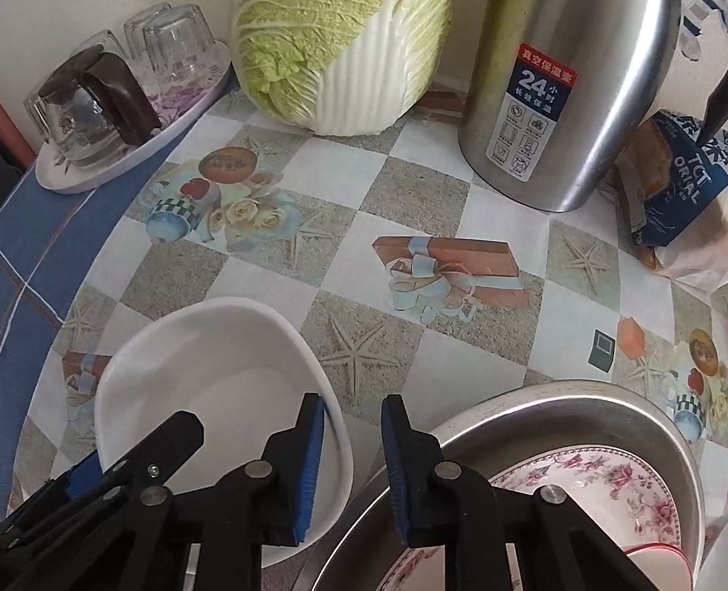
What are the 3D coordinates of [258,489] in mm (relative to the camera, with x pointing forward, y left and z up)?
(67, 24, -44)

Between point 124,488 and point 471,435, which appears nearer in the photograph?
point 124,488

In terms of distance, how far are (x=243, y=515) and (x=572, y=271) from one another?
241 millimetres

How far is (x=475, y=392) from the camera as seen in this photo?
183 millimetres

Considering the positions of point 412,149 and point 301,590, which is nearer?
point 301,590

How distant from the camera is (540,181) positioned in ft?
0.71

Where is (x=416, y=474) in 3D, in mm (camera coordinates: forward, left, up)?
(79, -14, -45)

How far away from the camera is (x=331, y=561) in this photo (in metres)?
0.10

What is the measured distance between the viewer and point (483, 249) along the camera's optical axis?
0.723 ft

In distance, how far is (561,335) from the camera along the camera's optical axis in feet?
0.64

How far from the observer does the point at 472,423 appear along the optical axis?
0.12 m

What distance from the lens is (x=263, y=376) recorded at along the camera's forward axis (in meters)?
0.18

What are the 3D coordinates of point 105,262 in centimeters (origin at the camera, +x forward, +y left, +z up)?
(21.6, 20.1, 2.8)

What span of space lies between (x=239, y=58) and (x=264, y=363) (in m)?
0.19

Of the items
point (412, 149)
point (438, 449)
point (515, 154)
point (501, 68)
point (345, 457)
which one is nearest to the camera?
point (438, 449)

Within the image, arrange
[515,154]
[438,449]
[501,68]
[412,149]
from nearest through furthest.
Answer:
1. [438,449]
2. [501,68]
3. [515,154]
4. [412,149]

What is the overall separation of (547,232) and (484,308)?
0.284 feet

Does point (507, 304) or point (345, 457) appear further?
point (507, 304)

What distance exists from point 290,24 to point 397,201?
5.43 inches

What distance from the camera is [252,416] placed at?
0.18m

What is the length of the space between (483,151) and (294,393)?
0.21 m

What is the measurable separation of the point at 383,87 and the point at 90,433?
299mm

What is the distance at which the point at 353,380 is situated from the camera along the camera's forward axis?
0.612 ft
